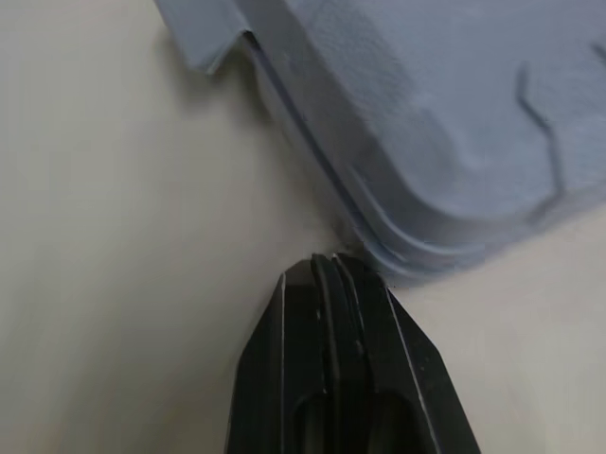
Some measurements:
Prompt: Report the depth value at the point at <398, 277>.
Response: 8.0 cm

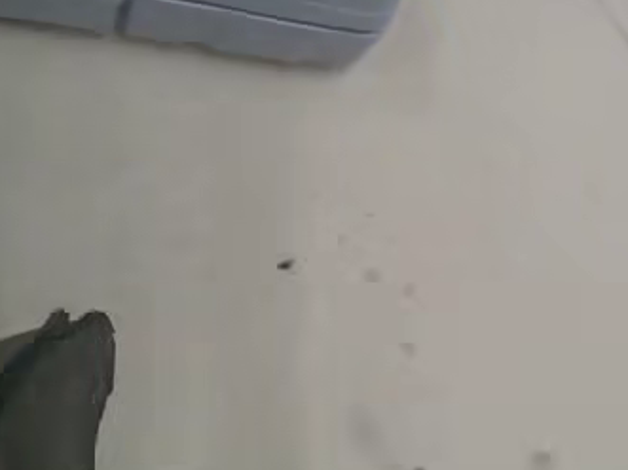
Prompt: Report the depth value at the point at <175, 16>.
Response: 19.9 cm

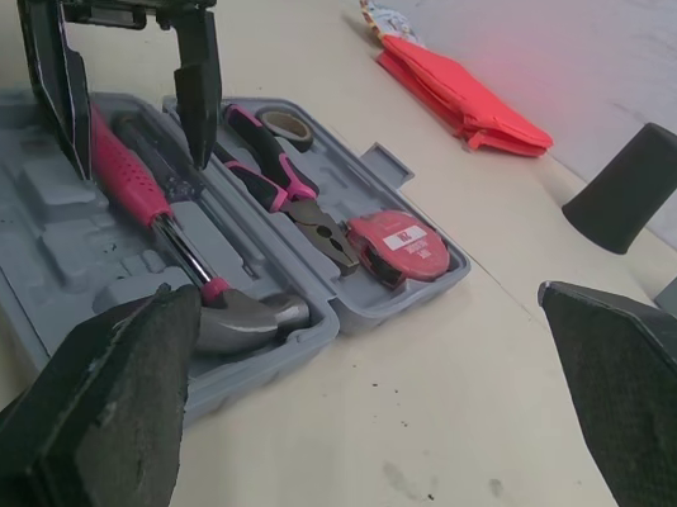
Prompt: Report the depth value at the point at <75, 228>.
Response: 20.8 cm

